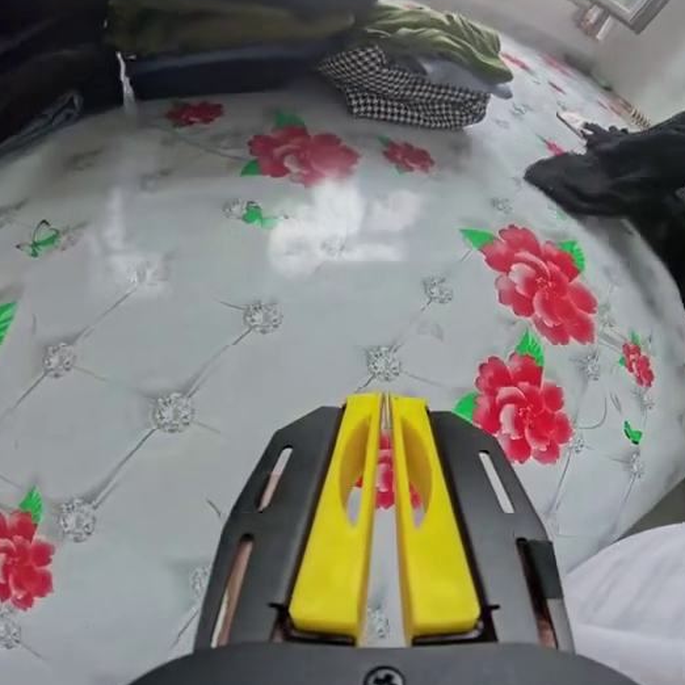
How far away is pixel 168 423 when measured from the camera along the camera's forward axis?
10.97 inches

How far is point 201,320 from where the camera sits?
327 millimetres

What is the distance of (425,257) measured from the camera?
0.432 metres

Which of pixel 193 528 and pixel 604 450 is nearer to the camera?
pixel 193 528

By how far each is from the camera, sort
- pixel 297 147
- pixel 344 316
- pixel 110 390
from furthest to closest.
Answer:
pixel 297 147
pixel 344 316
pixel 110 390

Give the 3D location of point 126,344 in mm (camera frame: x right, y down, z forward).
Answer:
(-190, -4, 301)

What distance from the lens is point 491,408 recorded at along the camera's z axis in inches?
13.93

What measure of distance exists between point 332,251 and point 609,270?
50.6 cm

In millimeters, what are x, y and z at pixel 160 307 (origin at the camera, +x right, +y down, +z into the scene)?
(-167, -35, 324)

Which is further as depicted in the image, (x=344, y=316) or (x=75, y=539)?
(x=344, y=316)

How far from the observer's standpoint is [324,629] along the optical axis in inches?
2.13

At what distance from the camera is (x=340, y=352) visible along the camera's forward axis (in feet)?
1.129

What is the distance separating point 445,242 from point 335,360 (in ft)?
0.753

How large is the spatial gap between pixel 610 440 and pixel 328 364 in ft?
1.195

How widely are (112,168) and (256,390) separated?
34.6cm

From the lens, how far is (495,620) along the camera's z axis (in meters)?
0.050

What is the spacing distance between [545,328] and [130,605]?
52.0 centimetres

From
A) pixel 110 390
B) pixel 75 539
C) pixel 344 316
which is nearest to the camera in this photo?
pixel 75 539

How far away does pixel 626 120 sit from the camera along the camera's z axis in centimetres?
130.6

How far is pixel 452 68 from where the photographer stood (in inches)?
18.77

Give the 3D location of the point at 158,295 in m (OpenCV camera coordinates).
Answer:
(-0.173, -0.047, 0.329)

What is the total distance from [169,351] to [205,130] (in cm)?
33.5

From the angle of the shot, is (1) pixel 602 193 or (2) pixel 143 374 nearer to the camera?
(2) pixel 143 374
